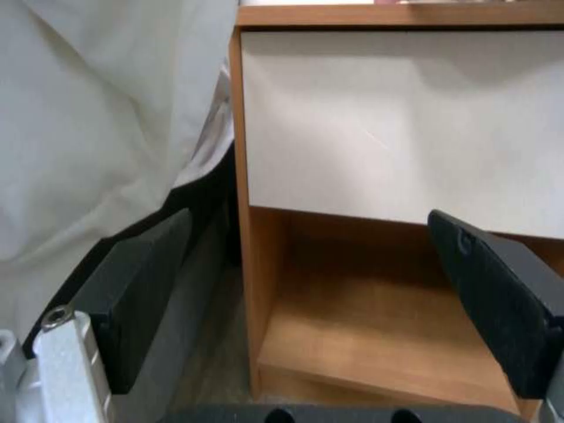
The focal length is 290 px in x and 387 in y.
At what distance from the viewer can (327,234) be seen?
2.202ft

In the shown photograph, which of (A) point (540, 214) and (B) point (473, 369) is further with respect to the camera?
(B) point (473, 369)

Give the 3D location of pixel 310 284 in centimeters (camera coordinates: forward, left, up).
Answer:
(57.0, -5.6, -10.7)

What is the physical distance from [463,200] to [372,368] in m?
0.24

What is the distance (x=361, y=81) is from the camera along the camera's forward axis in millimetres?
274

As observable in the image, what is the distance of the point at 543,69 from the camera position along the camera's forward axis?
24.1cm

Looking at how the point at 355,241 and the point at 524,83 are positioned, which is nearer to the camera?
the point at 524,83

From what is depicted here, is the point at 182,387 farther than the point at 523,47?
Yes

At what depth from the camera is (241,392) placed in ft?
1.61

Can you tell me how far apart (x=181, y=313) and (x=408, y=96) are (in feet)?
1.40

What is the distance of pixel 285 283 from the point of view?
571 millimetres

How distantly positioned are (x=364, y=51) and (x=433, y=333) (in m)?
0.39

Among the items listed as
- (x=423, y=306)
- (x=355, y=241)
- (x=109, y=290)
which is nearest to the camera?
(x=109, y=290)

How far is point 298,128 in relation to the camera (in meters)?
0.30

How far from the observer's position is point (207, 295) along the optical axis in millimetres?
600

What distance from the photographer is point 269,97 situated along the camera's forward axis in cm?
29.8

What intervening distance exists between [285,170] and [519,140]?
22.6 centimetres

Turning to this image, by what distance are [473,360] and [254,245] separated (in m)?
0.37

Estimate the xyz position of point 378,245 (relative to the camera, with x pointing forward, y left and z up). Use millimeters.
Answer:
(650, -217, -57)

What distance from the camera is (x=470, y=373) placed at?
426 mm

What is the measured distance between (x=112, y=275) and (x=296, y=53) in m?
0.24

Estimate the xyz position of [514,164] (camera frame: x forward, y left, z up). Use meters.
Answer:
(0.273, -0.223, 0.034)

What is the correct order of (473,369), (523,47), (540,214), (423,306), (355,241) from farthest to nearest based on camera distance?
(355,241), (423,306), (473,369), (540,214), (523,47)
